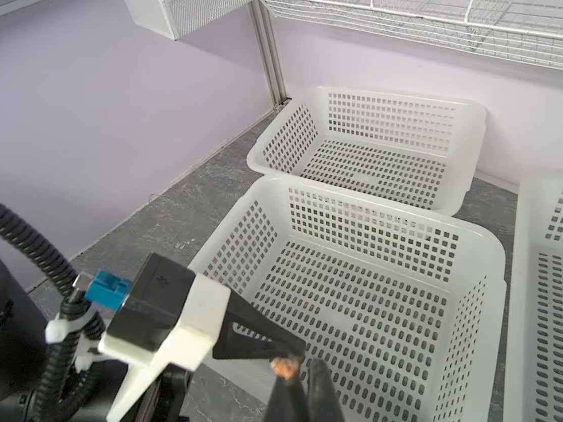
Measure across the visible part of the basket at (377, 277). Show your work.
Actual size ≈ 36.7 cm
Edges: (275, 175), (487, 416)
Size in pixels = √((487 − 275)² + (416 − 175)²) = 321 px
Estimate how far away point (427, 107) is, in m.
0.616
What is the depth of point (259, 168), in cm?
55.5
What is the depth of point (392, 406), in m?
0.386
